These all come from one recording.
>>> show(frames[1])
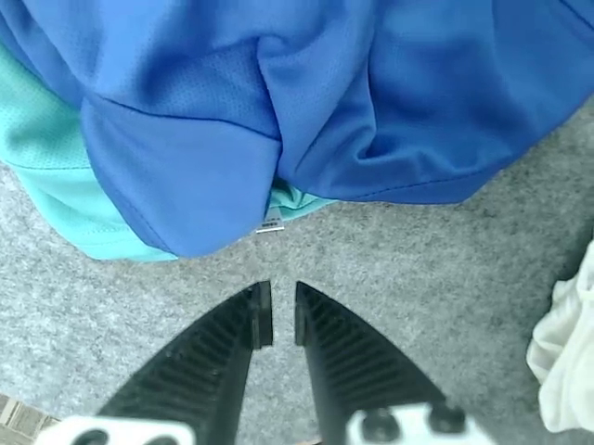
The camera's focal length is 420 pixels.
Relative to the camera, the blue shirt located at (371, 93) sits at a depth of 17 cm.
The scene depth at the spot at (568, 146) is 20 cm.
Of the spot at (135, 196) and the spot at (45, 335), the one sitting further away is the spot at (45, 335).
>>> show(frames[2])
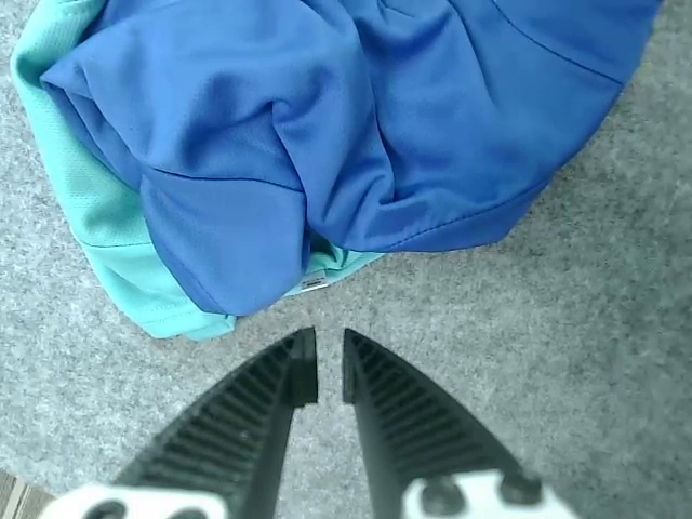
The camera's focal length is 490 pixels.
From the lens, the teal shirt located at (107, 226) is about 22 cm away.
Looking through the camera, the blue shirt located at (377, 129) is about 22 cm away.
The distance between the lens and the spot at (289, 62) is 18 cm.
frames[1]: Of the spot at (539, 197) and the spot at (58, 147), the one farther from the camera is the spot at (539, 197).
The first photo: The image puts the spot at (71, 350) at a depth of 24 cm.
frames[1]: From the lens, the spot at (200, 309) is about 23 cm away.
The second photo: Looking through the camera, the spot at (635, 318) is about 25 cm away.
